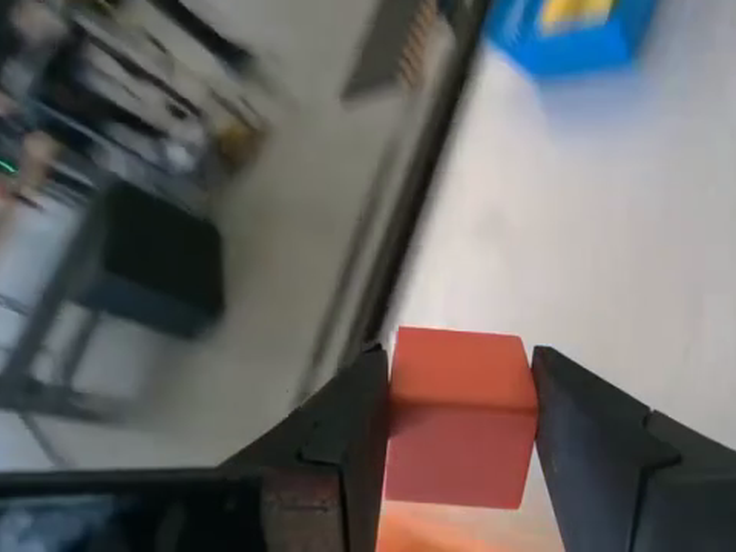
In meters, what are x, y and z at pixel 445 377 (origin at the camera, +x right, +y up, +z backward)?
(0.016, -0.021, -0.103)

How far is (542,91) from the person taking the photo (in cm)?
39.8

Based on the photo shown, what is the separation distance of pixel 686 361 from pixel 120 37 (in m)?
3.373

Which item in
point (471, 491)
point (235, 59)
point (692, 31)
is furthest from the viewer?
point (235, 59)

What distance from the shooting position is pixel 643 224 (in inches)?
11.62

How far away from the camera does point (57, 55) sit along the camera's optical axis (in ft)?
8.977

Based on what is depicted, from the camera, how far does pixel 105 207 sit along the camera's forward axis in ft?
6.983

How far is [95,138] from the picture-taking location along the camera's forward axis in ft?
8.966

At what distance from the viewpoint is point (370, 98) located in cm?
219.6

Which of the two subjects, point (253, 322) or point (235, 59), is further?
point (235, 59)

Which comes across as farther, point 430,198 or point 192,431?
point 192,431

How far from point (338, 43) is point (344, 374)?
2842 millimetres

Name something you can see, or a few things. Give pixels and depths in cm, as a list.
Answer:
- red block (453, 414): 9.7 cm

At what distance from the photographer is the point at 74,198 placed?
255.1 centimetres

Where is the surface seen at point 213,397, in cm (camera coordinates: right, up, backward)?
(-64.3, -51.4, -215.2)

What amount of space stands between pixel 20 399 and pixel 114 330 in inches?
21.59

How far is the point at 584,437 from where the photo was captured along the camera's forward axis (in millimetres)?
73

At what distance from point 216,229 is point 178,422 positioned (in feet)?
3.172
